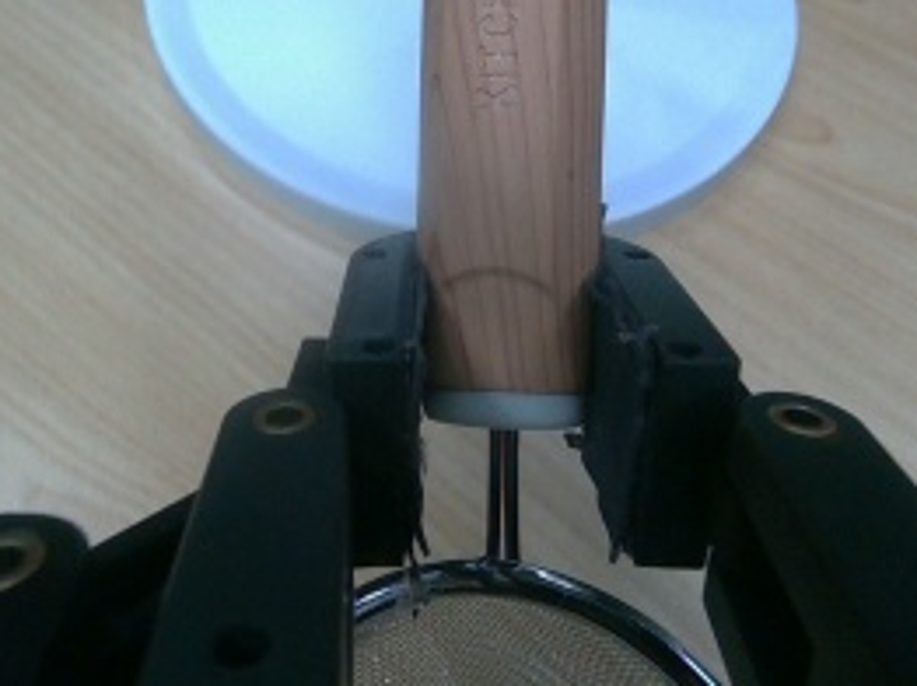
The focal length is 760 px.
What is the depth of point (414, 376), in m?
0.079
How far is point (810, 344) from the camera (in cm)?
19.9
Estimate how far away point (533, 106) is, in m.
0.093
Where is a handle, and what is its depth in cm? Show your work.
Position in the image: (516, 57)
Edges: (422, 120), (601, 123)
Span in pixels = √((601 - 422)² + (123 - 120)²) = 179 px
Physical span ≈ 2.3 cm
Depth = focal length × physical span / span in pixels = 760 × 2.3 / 179 = 9.8 cm
